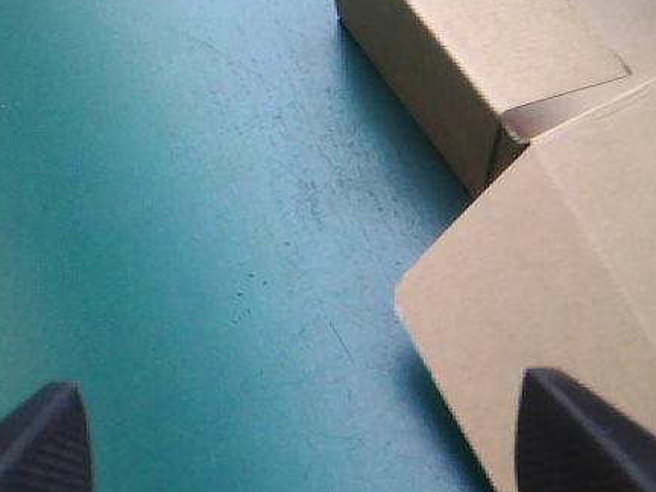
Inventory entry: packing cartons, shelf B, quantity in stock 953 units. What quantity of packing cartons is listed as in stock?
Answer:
The entry lists 953 units in stock.
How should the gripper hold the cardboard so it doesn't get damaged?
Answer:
Grip it gently, without crushing it.
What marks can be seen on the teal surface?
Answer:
It has dark scuffs and thin scratches.
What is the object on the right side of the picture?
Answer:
It is an open brown cardboard box.
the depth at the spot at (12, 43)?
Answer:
541 mm
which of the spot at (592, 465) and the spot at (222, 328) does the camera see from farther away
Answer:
the spot at (222, 328)
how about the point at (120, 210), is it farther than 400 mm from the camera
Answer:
yes
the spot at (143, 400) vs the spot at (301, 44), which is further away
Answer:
the spot at (301, 44)
